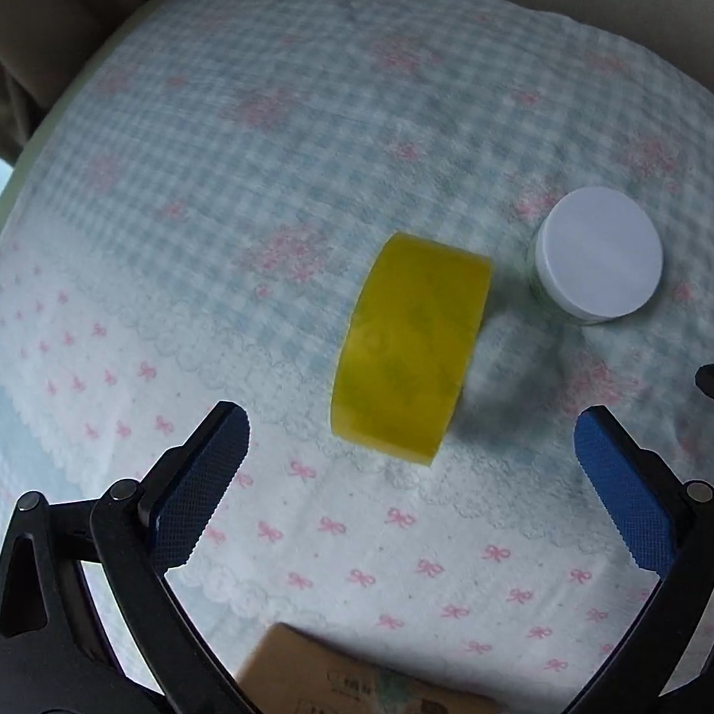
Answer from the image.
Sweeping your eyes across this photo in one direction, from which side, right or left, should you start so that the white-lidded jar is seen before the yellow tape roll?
right

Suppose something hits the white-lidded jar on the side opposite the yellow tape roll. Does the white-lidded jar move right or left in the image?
left

